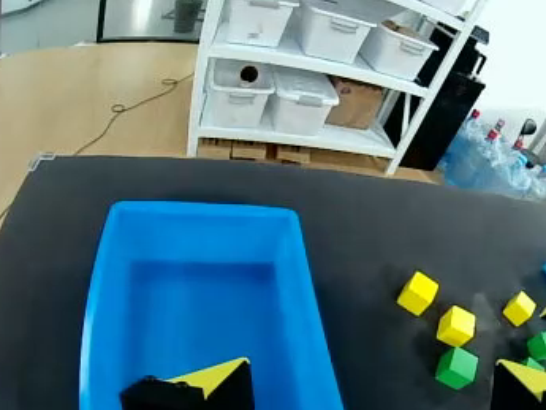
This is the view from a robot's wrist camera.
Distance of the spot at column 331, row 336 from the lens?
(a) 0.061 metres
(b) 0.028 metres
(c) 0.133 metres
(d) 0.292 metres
d

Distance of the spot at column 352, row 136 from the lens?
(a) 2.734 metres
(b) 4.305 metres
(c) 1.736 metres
c

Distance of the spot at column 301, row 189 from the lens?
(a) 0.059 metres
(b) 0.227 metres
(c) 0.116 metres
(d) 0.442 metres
d

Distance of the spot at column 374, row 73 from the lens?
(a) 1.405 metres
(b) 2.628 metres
a

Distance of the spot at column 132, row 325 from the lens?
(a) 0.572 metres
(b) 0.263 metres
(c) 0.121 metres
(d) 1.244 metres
b

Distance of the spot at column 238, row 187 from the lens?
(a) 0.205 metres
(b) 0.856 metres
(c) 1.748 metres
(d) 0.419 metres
d

